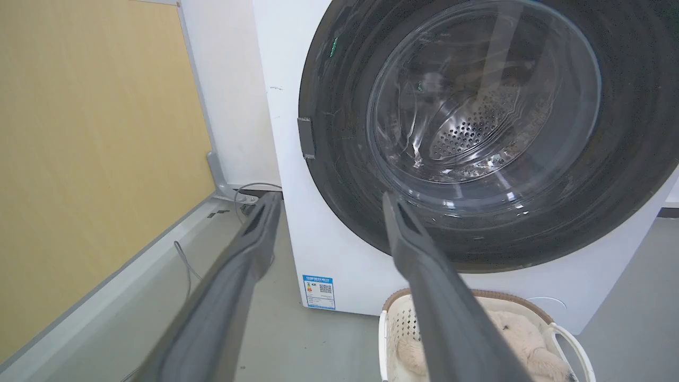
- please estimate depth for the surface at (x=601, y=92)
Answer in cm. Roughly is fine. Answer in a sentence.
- Measured from the camera, the surface at (x=601, y=92) is 32 centimetres away.
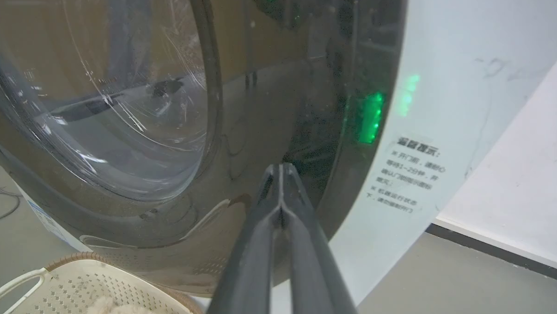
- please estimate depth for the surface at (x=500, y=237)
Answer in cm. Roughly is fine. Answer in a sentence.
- Measured from the camera, the surface at (x=500, y=237) is 68 centimetres away.
